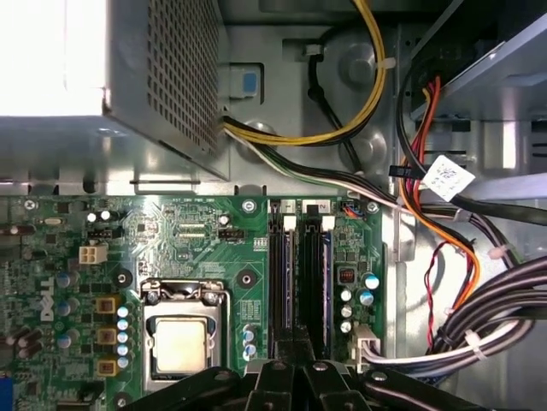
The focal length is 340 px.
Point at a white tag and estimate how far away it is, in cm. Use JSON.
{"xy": [445, 179], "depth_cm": 12.2}
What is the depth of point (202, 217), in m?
0.202
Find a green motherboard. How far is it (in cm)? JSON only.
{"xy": [130, 294], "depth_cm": 20.0}
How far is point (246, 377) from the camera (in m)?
0.103
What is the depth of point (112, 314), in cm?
20.0
